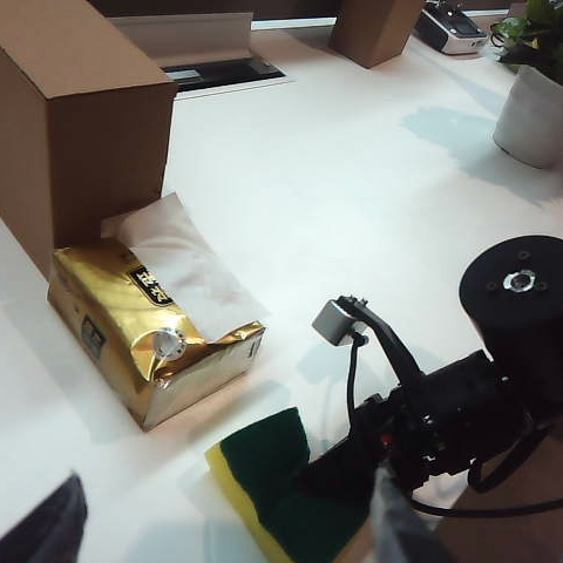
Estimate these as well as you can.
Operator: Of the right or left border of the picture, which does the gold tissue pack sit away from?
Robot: Right
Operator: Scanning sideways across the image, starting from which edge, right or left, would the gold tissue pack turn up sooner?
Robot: Left
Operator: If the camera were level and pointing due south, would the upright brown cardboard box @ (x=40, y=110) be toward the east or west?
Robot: East
